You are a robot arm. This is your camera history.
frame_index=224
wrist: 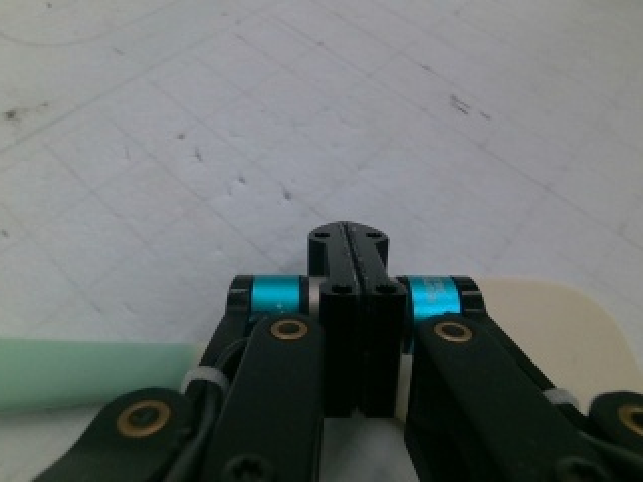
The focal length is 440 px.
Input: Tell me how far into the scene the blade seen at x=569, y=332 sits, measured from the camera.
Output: The depth is 116 mm.
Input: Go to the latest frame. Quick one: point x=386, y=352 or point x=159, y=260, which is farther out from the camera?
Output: Point x=159, y=260 is further.
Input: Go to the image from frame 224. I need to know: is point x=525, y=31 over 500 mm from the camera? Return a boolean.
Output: False
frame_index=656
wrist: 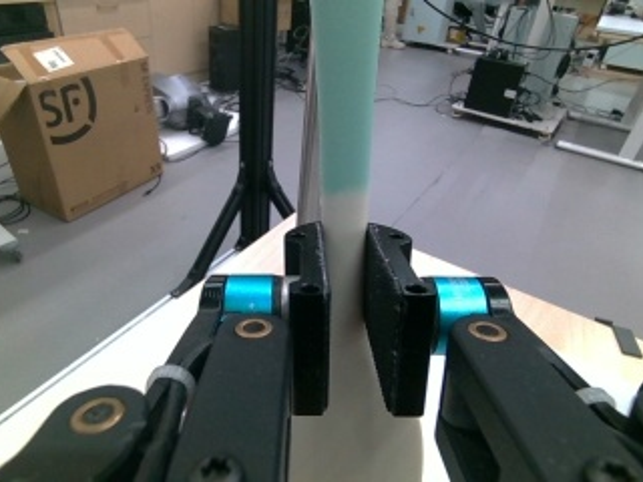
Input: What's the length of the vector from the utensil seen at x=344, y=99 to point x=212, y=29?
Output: The distance is about 3165 mm.
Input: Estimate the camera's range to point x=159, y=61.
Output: I'd estimate 2714 mm.
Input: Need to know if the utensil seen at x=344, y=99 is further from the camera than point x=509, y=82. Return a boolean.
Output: False
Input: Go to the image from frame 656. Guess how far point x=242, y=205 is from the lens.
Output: It's roughly 1382 mm from the lens.
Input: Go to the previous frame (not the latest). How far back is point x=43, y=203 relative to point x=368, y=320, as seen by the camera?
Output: Looks like 40 mm.
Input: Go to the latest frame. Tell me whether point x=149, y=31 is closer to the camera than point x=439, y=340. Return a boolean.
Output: False
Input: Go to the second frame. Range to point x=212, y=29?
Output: The camera is 2842 mm from point x=212, y=29.
